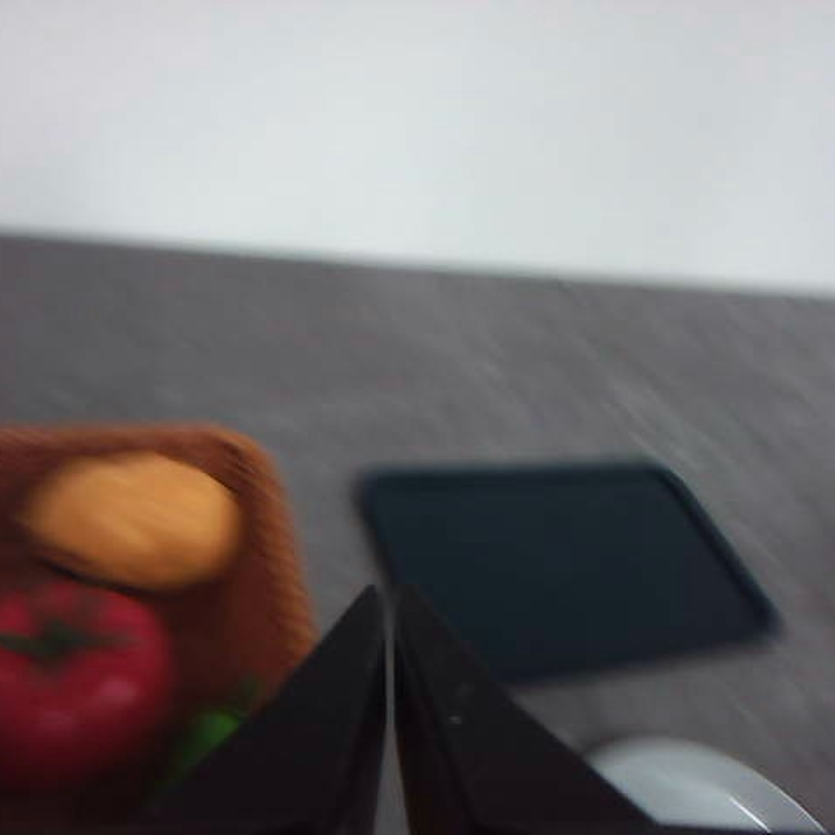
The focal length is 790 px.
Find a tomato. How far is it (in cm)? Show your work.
Pixel: (58, 670)
Opposite edges: (37, 590), (84, 777)
Size in the image = √((84 − 37)² + (777 − 590)²) = 193 px
Actual size ≈ 7.5 cm
Distance from the camera = focal length × actual size ÷ size in the image = 790 × 7.5 ÷ 193 = 30.7 cm
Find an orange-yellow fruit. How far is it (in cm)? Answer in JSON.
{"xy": [140, 521], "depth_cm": 37.2}
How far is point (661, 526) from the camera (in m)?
0.585
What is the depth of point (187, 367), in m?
0.575
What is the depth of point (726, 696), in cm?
48.4
